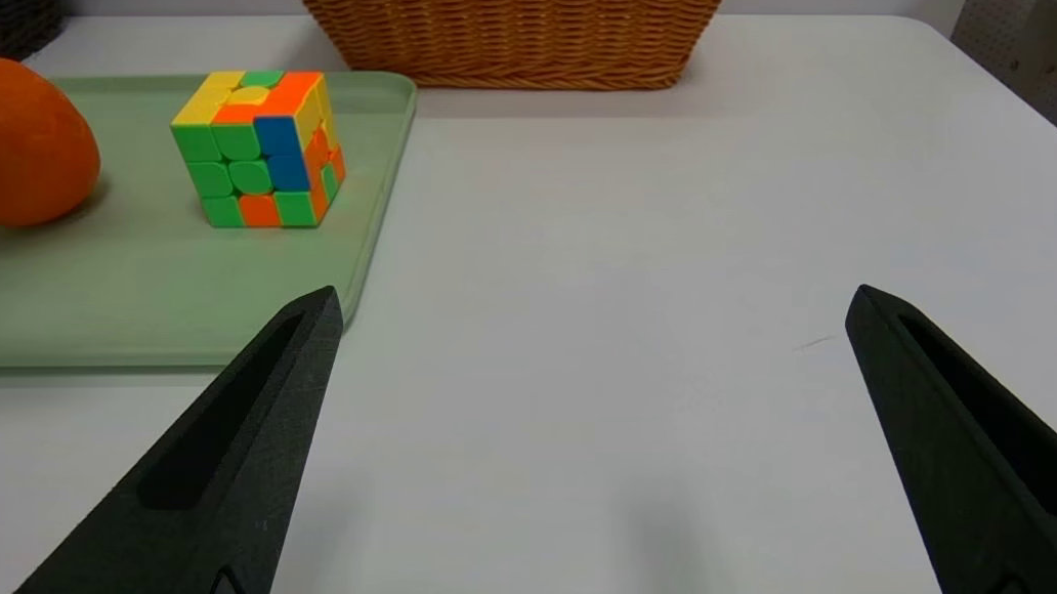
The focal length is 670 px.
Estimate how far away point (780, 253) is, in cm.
31.4
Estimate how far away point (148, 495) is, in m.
0.075
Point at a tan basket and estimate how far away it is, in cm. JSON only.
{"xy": [485, 26], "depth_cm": 41.0}
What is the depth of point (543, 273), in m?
0.304
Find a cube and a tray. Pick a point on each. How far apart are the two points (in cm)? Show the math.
Cube: pixel (254, 130), depth ≈ 28.9 cm
Tray: pixel (122, 287), depth ≈ 29.4 cm
Offset across the image ≈ 9.2 cm
Depth offset = 29.4 − 28.9 = 0.5 cm
Distance = √(offset across the image² + depth offset²) = √(9.2² + 0.5²) = 9.2 cm
